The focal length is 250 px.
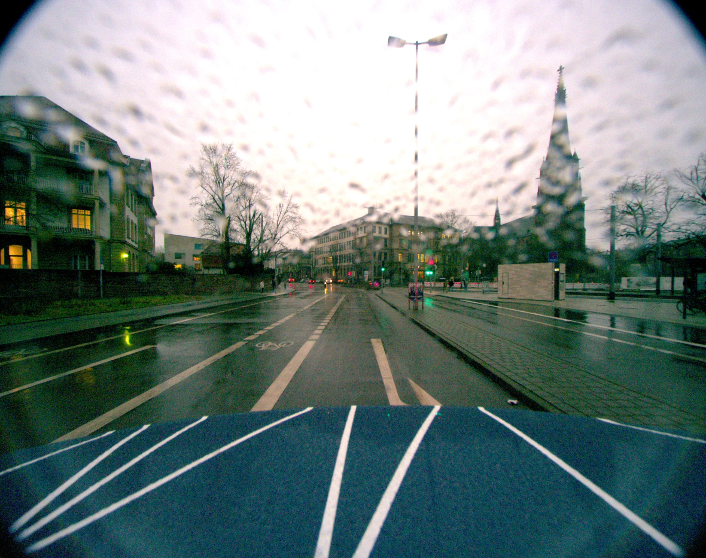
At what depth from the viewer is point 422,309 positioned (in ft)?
38.0

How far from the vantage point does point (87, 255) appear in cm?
2913

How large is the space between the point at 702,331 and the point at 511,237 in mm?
68000

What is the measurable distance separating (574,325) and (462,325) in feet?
16.2

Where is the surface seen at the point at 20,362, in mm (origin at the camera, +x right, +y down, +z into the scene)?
(-7532, 1825, 5590)

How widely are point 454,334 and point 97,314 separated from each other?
50.6 ft

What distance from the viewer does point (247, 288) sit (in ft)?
107

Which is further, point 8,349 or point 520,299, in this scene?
point 520,299

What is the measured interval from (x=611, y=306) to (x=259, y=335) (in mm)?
21208

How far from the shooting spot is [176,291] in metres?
24.7

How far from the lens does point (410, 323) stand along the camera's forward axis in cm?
905

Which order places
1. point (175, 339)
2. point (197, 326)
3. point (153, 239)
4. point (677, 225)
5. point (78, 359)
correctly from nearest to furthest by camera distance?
point (78, 359) < point (175, 339) < point (197, 326) < point (677, 225) < point (153, 239)

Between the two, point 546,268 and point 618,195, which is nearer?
point 546,268

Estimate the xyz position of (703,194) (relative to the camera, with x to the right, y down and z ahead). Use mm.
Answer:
(51695, -12836, 36741)

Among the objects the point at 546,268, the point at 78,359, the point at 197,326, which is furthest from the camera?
the point at 546,268

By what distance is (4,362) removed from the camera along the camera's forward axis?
18.4 ft

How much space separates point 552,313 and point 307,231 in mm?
29260

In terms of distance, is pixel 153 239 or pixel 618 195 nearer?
pixel 618 195

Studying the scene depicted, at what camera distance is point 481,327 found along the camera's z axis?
8368 mm

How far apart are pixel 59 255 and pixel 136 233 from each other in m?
12.2

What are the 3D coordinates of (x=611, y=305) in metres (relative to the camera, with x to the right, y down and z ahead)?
(17.08, 1.55, 16.48)

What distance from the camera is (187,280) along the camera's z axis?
83.6 ft

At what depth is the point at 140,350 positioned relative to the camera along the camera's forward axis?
254 inches
